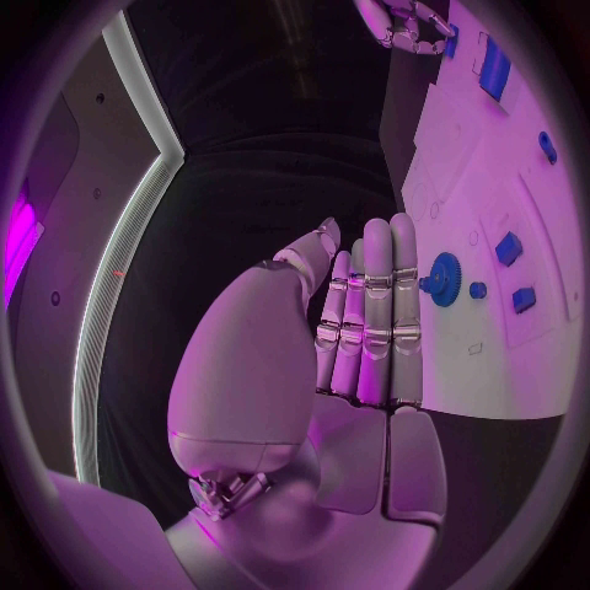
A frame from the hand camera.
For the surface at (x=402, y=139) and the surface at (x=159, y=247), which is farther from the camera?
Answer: surface at (x=159, y=247)
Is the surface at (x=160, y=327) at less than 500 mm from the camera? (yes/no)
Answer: no
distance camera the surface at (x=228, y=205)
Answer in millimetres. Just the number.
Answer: 840
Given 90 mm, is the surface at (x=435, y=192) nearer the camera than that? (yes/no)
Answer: no
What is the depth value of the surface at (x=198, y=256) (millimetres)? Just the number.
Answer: 791
